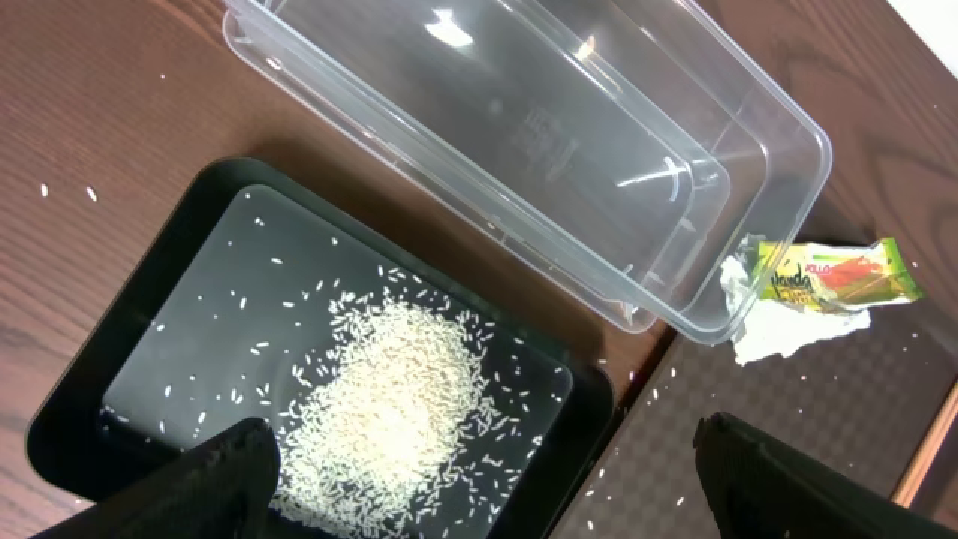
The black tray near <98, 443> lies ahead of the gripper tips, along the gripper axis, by 4.9 inches.
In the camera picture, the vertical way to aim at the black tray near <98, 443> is down.
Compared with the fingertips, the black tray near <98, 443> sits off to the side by 8.3 inches left.
